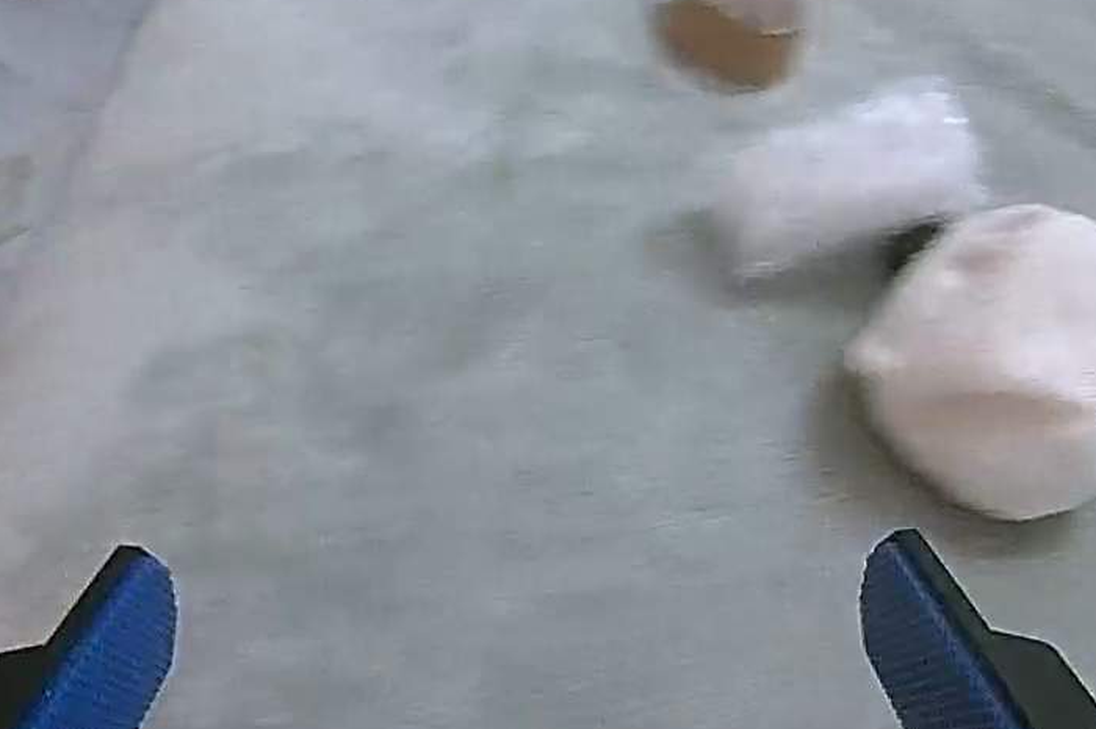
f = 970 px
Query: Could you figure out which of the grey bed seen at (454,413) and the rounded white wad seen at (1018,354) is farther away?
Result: grey bed
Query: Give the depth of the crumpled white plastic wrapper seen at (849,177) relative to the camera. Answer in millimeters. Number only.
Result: 210
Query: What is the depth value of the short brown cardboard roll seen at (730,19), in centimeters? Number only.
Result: 28.7
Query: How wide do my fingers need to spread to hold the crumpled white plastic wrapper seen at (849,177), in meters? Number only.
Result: 0.032
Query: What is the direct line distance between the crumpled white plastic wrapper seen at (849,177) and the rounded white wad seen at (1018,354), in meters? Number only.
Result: 0.062
